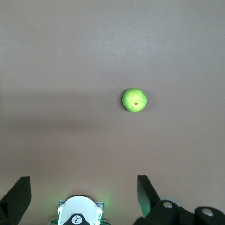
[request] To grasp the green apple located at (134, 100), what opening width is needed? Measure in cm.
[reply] Somewhere near 7.9 centimetres.
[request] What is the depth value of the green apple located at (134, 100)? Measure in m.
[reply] 0.576 metres or so.
